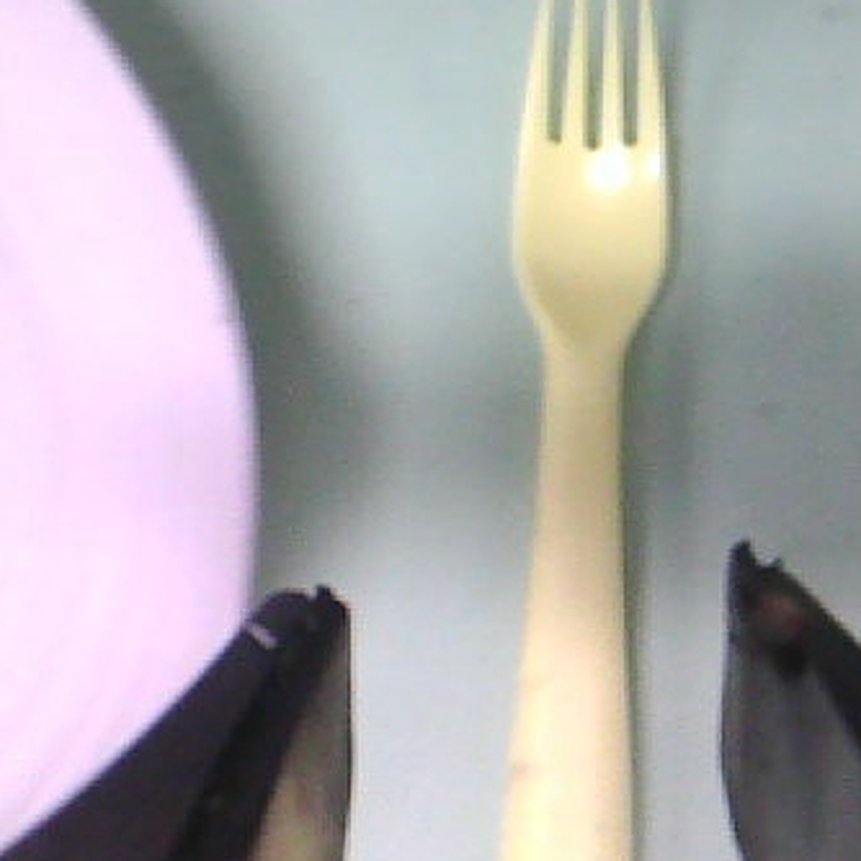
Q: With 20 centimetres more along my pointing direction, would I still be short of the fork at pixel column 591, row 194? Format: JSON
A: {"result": false}
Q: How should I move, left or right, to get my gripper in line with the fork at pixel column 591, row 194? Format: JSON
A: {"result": "right"}
